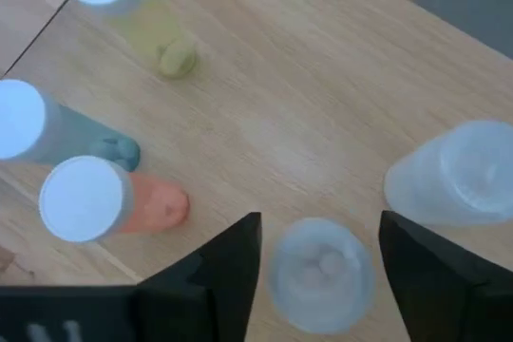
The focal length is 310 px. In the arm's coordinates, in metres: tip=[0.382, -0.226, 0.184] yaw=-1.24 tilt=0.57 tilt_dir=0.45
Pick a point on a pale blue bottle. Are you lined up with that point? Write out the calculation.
Pale blue bottle: at (38, 133)
Spot straight below the gripper: (322, 229)
Offset right in the picture ≈ -0.091 m
Offset up in the picture ≈ 0.028 m
Picture right, in the arm's axes = (cos(yaw), sin(yaw)) = (cos(-1.24), sin(-1.24)) = (0.325, -0.946)
Picture up, in the arm's axes = (-sin(yaw), cos(yaw)) = (0.946, 0.325)
Move = offset right * picture right + offset up * picture up = -0.091 * (0.325, -0.946) + 0.028 * (0.946, 0.325) = (-0.003, 0.095) m
New position = tip + move = (0.382, -0.226) + (-0.003, 0.095) = (0.379, -0.131) m
Length of the move = sqrt((-0.003)^2 + 0.095^2) = 0.095 m
Lined up (within 0.02 m)? 0.095 >= 0.02, so no
